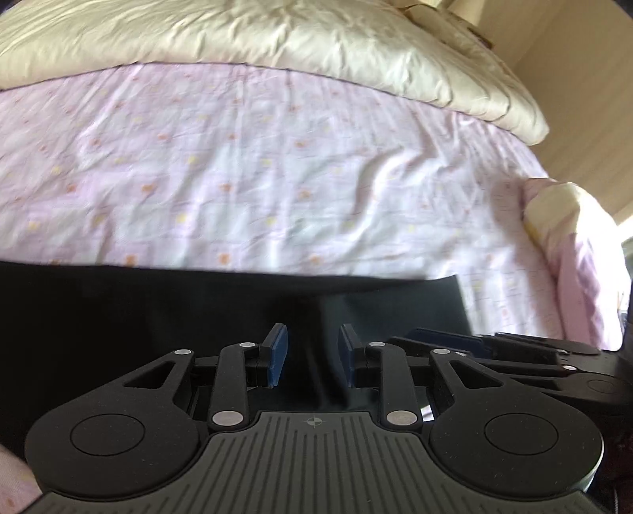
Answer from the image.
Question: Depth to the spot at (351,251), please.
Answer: About 12.1 in.

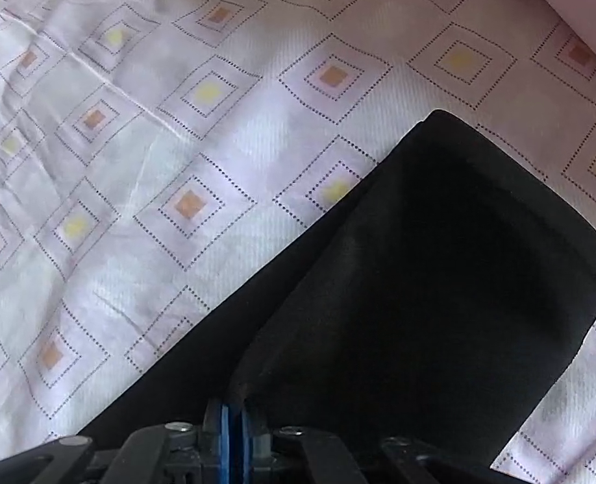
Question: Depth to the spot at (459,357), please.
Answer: About 5.7 in.

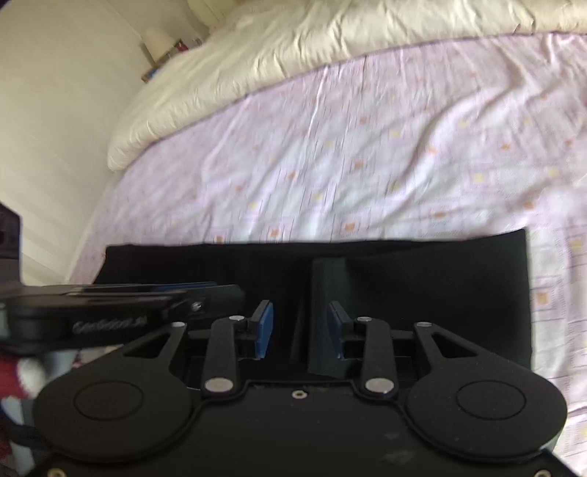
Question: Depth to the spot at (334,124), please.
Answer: About 14.1 in.

